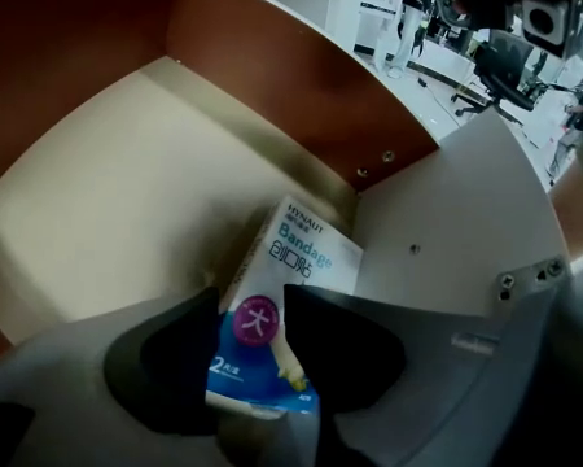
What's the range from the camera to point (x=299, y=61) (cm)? Approximately 12.1 centimetres.
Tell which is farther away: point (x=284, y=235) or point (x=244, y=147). Point (x=244, y=147).
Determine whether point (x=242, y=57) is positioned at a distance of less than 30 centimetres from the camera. Yes.
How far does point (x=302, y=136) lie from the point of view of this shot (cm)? Approximately 18.8 centimetres.
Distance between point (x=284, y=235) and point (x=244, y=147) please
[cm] Approximately 9.0 centimetres.
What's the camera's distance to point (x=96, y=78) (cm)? Approximately 7.8 centimetres.
